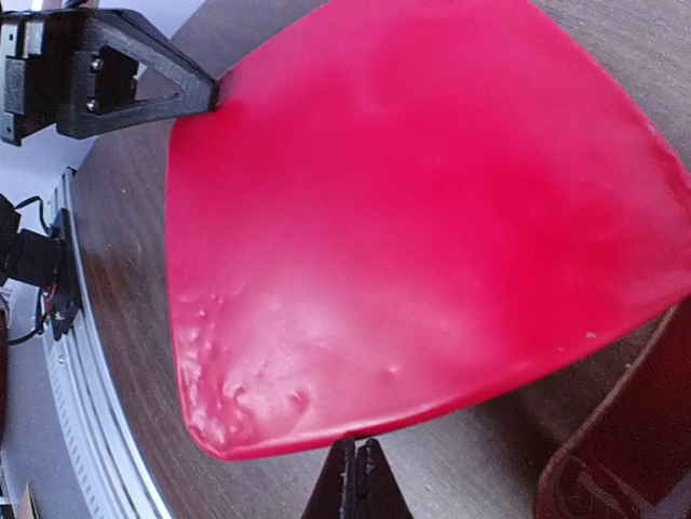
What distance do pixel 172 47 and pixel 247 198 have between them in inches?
3.88

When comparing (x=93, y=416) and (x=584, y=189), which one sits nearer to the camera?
(x=584, y=189)

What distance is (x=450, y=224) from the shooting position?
0.090 metres

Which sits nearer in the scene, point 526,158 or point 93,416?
point 526,158

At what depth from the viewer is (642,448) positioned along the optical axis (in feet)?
0.317

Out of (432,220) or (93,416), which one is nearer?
(432,220)

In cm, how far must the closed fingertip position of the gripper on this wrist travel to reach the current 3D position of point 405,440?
6.0

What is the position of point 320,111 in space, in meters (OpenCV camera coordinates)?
(-0.011, -0.052, 0.123)

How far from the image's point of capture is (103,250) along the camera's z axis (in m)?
0.312

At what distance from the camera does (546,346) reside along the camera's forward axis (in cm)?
7.3

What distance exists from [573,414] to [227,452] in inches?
5.04

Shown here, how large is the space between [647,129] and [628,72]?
11.2 centimetres

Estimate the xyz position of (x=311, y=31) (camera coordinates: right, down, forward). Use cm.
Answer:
(-1.8, -10.2, 14.4)

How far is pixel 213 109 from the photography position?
0.522 feet

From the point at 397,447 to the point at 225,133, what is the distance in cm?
15.6

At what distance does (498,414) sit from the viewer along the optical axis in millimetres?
130

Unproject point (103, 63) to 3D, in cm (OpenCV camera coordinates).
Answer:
(-11.8, -9.2, 12.9)

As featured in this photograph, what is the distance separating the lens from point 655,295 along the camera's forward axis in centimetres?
6.4

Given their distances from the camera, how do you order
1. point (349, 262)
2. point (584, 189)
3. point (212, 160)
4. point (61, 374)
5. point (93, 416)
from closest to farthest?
point (584, 189), point (349, 262), point (212, 160), point (93, 416), point (61, 374)

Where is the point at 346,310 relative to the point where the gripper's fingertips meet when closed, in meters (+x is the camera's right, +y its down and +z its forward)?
(-0.003, -0.040, 0.005)

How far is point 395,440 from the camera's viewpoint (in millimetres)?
145

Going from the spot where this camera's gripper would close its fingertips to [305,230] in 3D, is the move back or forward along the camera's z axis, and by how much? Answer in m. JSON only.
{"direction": "forward", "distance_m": 0.019}

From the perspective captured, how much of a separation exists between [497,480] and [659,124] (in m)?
0.178

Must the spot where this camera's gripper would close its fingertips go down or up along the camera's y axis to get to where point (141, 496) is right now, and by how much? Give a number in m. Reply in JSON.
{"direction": "down", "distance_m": 0.124}

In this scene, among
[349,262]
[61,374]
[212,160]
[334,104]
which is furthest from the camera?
[61,374]

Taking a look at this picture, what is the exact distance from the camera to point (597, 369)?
0.381ft

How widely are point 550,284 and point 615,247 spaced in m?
0.019
